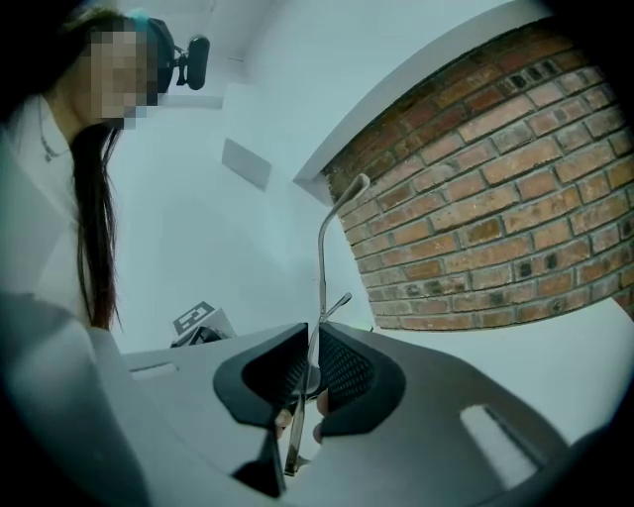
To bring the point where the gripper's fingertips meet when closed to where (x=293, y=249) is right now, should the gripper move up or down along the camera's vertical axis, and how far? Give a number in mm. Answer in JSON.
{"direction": "up", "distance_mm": 59}

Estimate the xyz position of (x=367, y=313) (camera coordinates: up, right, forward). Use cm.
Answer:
(-25.5, 20.0, 56.6)

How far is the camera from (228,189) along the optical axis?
20.79 inches

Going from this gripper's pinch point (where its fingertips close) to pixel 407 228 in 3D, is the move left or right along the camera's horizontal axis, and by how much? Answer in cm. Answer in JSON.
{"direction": "right", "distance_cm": 27.9}

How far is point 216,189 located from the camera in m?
0.506

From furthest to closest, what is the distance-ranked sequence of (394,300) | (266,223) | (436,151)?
(266,223)
(394,300)
(436,151)

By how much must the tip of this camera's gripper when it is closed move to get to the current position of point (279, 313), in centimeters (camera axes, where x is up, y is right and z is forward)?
(-17.0, -12.8, 39.4)

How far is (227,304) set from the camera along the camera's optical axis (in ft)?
1.425

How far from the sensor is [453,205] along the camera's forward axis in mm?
304

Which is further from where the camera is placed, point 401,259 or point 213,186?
point 213,186

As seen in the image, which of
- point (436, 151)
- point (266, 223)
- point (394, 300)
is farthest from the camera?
point (266, 223)

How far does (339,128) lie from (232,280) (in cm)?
59.2

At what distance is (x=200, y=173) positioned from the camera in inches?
19.11

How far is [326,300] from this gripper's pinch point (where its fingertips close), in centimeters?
41.7

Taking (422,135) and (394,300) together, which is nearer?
(422,135)

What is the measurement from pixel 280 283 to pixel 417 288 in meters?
0.467

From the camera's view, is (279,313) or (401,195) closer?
(401,195)

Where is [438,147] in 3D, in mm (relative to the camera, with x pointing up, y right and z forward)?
(285, 331, 295)

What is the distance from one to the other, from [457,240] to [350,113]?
1.468ft

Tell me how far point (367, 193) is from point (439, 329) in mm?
517

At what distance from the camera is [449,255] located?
1.088ft

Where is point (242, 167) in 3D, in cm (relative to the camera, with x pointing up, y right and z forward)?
(35.1, -32.0, 54.7)

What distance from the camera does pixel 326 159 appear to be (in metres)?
0.505

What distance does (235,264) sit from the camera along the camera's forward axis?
0.481 m

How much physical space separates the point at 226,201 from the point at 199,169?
0.206 m

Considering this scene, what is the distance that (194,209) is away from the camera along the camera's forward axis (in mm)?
453

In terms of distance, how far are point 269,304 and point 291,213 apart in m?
0.335
